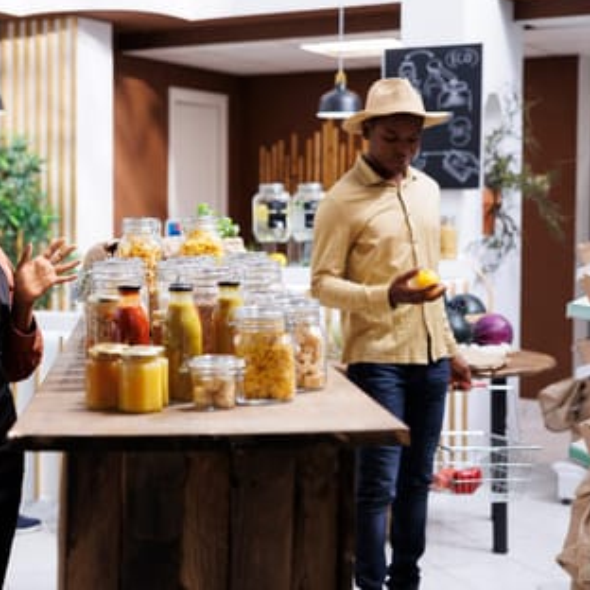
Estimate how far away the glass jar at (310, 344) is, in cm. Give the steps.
Edges: (304, 298), (314, 390)
True size ≈ 19.5 cm
Apparent size = √((314 − 304)² + (390 − 298)²) = 93 px
Focal length ≈ 1180 px
Distance from the camera = focal length × true size ÷ apparent size = 1180 × 19.5 ÷ 93 = 247.4 cm
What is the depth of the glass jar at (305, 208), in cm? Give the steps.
Edges: (311, 181), (295, 242)
True size ≈ 33.1 cm
Apparent size = √((311 − 295)² + (242 − 181)²) = 63 px
Distance from the camera = focal length × true size ÷ apparent size = 1180 × 33.1 ÷ 63 = 620.0 cm
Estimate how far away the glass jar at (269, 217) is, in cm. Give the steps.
Edges: (271, 182), (271, 244)
True size ≈ 31.0 cm
Apparent size = 244 − 182 = 62 px
Distance from the camera = focal length × true size ÷ apparent size = 1180 × 31.0 ÷ 62 = 590.0 cm
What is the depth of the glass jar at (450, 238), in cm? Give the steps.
Edges: (449, 217), (449, 259)
True size ≈ 22.0 cm
Apparent size = 259 − 217 = 42 px
Distance from the camera = focal length × true size ÷ apparent size = 1180 × 22.0 ÷ 42 = 618.1 cm
